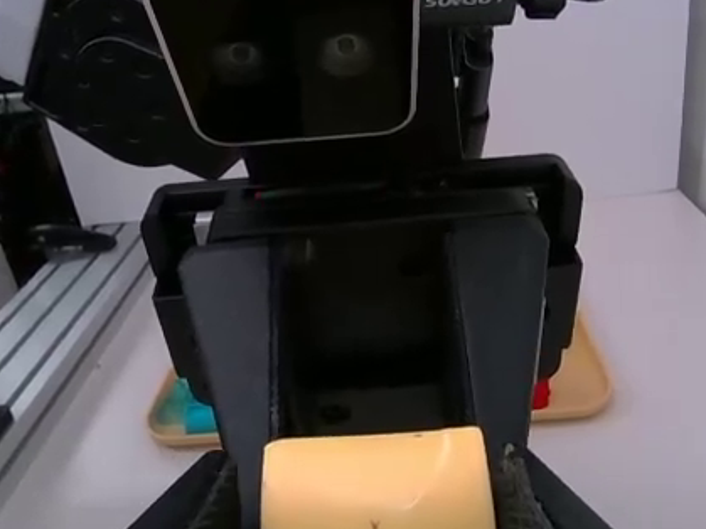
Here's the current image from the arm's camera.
From where the picture was taken, pixel (369, 400) is about 16.1 cm away.
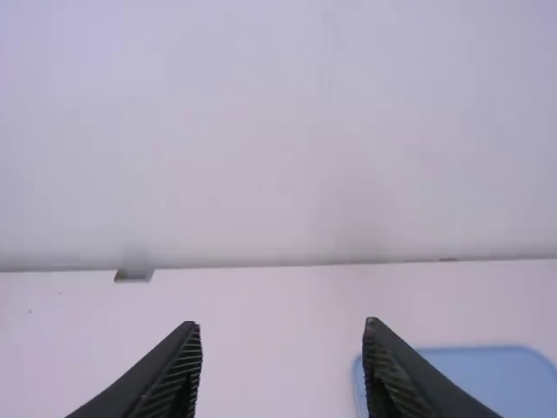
From where the picture was taken, pixel (61, 128) is about 49.1 cm away.
